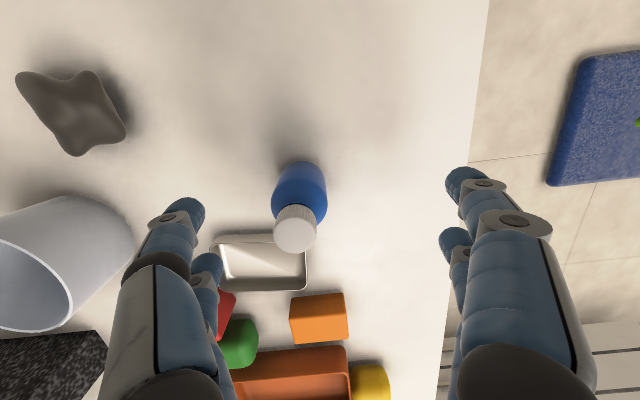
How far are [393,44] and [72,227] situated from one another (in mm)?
278

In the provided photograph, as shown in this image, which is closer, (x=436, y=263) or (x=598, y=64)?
(x=436, y=263)

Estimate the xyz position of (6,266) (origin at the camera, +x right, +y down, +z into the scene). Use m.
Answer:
(-0.262, 0.056, 0.194)

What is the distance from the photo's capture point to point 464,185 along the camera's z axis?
0.101 meters

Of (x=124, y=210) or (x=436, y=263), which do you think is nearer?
(x=124, y=210)

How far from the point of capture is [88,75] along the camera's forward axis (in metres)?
0.153

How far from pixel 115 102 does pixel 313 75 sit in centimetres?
15.5

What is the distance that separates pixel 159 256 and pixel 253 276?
184mm

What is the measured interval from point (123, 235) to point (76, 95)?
0.122 meters

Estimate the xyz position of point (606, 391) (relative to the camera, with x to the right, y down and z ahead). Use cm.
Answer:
(124.2, 83.0, 100.5)

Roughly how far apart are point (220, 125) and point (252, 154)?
0.033 metres

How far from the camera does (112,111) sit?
0.526 ft

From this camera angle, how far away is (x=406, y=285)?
258mm

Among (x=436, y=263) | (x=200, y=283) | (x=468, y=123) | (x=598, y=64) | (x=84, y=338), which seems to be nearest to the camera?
(x=200, y=283)

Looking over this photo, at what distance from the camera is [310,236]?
0.126 meters

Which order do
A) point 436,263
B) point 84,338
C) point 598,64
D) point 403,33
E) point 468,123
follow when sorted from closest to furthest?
1. point 403,33
2. point 468,123
3. point 436,263
4. point 84,338
5. point 598,64

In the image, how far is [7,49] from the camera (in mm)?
165

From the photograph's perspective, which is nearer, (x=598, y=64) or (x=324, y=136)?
(x=324, y=136)

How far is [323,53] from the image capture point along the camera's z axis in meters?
0.169

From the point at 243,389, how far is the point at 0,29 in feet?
1.401

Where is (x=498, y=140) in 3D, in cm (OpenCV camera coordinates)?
(71.7, -23.9, 93.2)

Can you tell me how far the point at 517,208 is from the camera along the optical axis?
0.261 ft

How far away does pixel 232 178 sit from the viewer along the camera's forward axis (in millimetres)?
205
